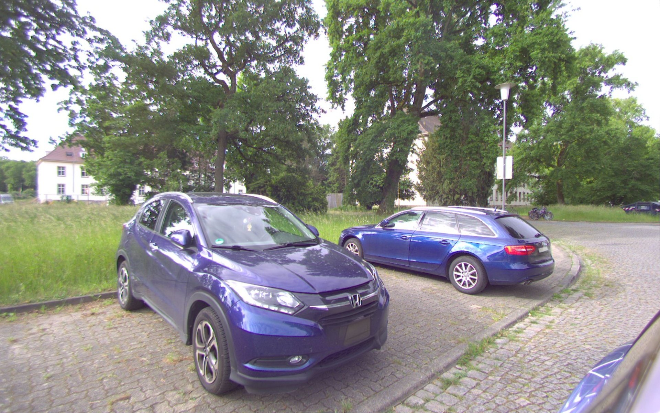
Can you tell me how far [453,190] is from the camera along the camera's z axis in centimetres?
3979

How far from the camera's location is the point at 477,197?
4554 cm

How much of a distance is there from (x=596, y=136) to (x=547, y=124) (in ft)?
19.1

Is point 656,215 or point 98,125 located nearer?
point 656,215

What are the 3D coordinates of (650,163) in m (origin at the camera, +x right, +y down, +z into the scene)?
(48.67, -5.59, 51.07)

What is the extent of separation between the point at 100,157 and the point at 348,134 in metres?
35.2

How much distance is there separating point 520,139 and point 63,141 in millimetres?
59819

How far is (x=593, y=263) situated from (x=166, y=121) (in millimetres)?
21142

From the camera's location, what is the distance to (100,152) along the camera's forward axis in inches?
1706

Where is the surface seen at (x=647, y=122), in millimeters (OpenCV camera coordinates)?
(54973, -13097, 58338)

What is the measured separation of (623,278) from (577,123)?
5301cm

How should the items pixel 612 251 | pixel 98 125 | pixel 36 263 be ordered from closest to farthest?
pixel 36 263 → pixel 612 251 → pixel 98 125

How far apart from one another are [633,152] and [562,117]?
68.1 ft

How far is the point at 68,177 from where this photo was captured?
76.4 meters

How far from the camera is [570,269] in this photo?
7.58m

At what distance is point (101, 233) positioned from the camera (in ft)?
22.2

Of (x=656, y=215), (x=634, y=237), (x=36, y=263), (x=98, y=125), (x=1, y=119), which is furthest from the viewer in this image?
(x=98, y=125)

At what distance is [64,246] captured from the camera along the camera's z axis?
5.80 meters

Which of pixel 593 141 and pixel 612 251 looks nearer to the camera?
pixel 612 251

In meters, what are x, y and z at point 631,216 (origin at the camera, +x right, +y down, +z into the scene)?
(25.81, 1.18, 28.78)

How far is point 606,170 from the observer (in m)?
46.1

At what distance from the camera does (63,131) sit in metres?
40.5

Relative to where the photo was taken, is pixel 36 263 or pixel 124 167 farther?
pixel 124 167
